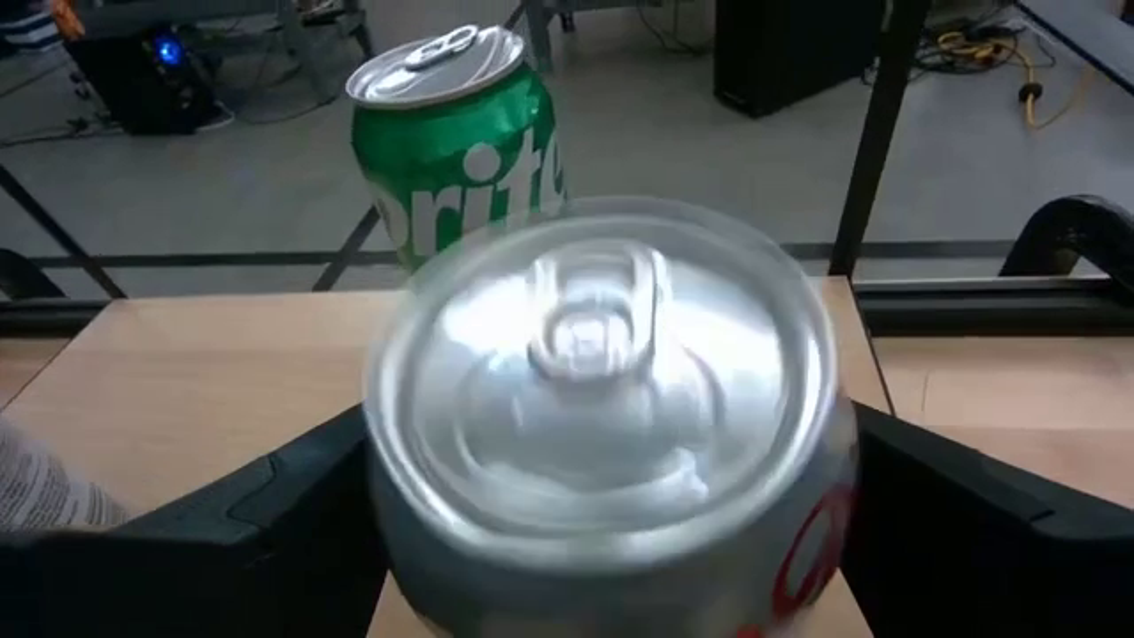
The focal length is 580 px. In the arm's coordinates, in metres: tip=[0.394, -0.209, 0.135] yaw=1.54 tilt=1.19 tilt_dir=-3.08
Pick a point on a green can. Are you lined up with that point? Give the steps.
Green can: at (465, 144)
Where the gripper would land if it went straight down: (620, 413)
Gap right in the picture ≈ -0.036 m
Gap up in the picture ≈ 0.085 m
Picture right, in the arm's axes = (cos(yaw), sin(yaw)) = (cos(1.54), sin(1.54)) = (0.031, 1.000)
Picture up, in the arm's axes = (-sin(yaw), cos(yaw)) = (-1.000, 0.031)
Move = gap right * picture right + gap up * picture up = -0.036 * (0.031, 1.000) + 0.085 * (-1.000, 0.031) = (-0.086, -0.033) m
Target = tip + move = (0.394, -0.209) + (-0.086, -0.033) = (0.308, -0.242) m
Distance to move = sqrt((-0.086)^2 + (-0.033)^2) = 0.092 m
Lined up (within 0.02 m)? 0.092 >= 0.02, so no
